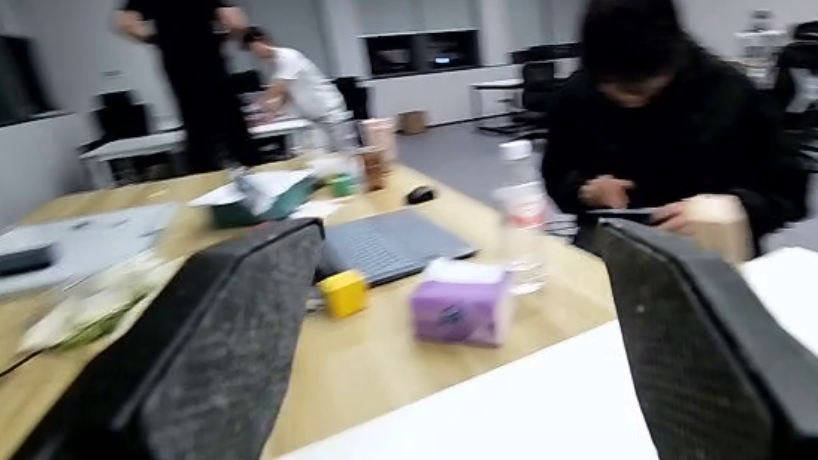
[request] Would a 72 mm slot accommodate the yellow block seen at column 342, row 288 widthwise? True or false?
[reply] true
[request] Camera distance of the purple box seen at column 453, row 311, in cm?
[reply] 54.3
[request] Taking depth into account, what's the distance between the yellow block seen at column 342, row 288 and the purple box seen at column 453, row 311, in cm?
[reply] 17.2
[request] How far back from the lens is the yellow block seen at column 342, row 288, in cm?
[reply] 62.3
